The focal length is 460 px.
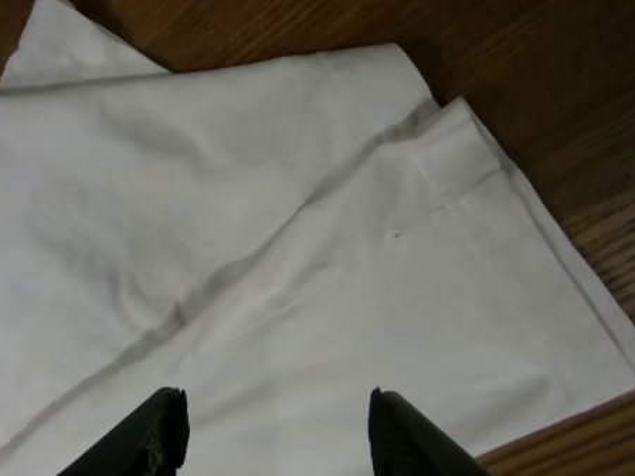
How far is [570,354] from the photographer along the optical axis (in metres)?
0.200

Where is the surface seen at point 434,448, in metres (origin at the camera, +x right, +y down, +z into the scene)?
(0.017, 0.031, 0.068)

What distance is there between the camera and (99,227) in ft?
0.725

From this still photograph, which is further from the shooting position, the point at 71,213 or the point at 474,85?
the point at 71,213

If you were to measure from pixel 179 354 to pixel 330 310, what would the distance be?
82mm

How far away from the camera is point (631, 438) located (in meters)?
0.203

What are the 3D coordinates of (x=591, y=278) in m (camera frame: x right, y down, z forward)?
(0.109, 0.016, 0.193)

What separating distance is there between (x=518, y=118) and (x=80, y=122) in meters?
0.194

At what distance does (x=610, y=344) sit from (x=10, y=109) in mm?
293

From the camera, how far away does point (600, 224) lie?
18.9 centimetres

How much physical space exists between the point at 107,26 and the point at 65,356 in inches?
6.70

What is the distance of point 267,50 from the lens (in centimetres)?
19.4

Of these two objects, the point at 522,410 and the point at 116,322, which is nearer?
the point at 522,410

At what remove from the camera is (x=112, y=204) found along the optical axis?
0.218m

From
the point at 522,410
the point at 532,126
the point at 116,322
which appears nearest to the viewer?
the point at 532,126

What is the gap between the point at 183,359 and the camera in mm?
228

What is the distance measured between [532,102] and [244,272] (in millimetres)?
139

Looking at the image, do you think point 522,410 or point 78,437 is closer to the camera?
point 522,410

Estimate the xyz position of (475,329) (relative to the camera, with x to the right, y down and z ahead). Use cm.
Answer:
(6.7, 3.9, 20.4)

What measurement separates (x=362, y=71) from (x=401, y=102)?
0.068 ft

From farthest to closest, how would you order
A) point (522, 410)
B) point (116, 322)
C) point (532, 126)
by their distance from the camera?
point (116, 322)
point (522, 410)
point (532, 126)

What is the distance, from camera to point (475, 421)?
0.211m

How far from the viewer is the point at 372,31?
187 mm
